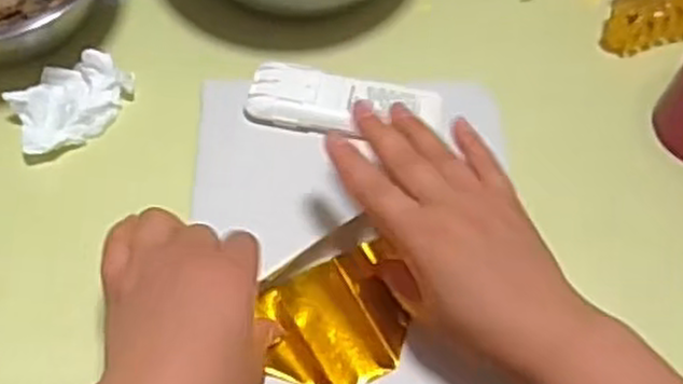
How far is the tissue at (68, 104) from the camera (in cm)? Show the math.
Opposite edges: (19, 128), (132, 77)
Real span ≈ 8.2 cm
Apparent span = sqrt((132 - 19)^2 + (128 - 77)^2) = 124 px
Focal length ≈ 800 px
Depth = focal length * real span / apparent span = 800 * 8.2 / 124 = 52.9 cm
